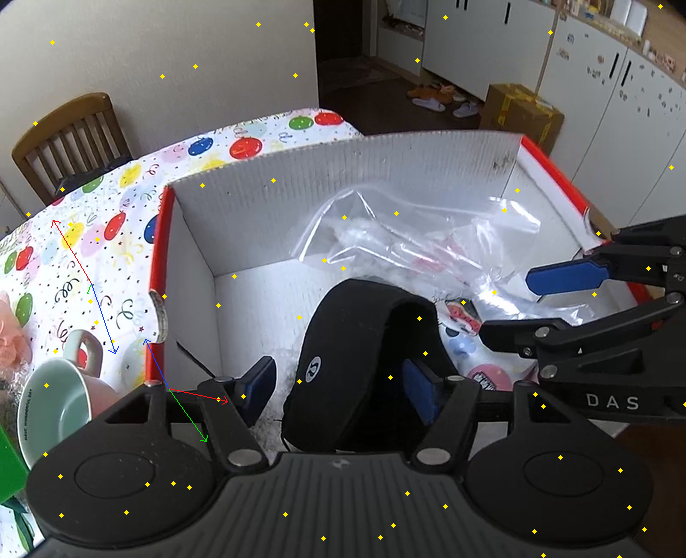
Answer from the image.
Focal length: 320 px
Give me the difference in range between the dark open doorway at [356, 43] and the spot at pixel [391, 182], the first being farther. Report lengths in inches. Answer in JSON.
{"value_in": 82.5}
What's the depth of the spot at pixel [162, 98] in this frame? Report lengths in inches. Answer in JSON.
{"value_in": 32.7}
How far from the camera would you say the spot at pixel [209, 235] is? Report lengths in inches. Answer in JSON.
{"value_in": 9.1}
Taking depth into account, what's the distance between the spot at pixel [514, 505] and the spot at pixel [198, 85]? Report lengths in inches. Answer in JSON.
{"value_in": 47.8}
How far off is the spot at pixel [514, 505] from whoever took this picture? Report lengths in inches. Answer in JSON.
{"value_in": 1.6}
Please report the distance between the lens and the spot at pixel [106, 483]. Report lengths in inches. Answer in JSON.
{"value_in": 1.6}
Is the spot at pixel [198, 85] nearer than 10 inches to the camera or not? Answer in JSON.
{"value": false}
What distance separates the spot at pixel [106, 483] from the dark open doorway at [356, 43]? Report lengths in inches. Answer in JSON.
{"value_in": 126.9}
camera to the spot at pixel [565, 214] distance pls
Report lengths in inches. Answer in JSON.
{"value_in": 7.5}
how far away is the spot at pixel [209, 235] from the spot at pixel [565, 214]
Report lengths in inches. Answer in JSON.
{"value_in": 10.7}
